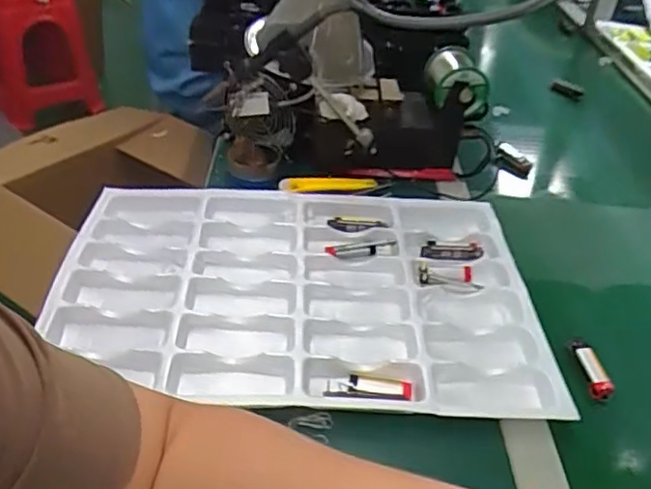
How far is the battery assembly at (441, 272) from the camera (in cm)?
65.8
